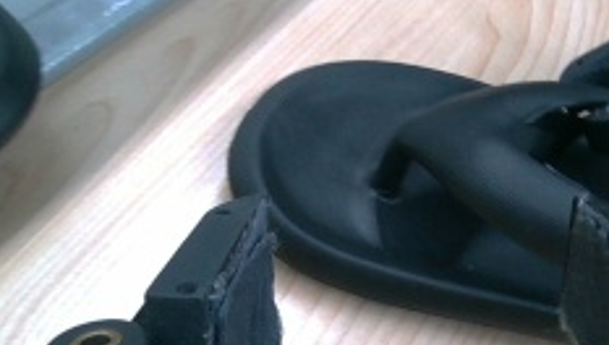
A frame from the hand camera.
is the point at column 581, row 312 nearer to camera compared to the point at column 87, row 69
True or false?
True
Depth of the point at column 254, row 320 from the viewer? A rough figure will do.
The depth is 9 centimetres.
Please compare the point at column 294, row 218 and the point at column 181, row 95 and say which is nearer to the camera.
The point at column 294, row 218, by the look of it.
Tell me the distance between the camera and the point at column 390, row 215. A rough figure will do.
Approximately 21 centimetres.
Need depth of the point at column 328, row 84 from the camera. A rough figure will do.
About 24 centimetres from the camera.
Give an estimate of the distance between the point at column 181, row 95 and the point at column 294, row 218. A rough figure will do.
roughly 8 centimetres
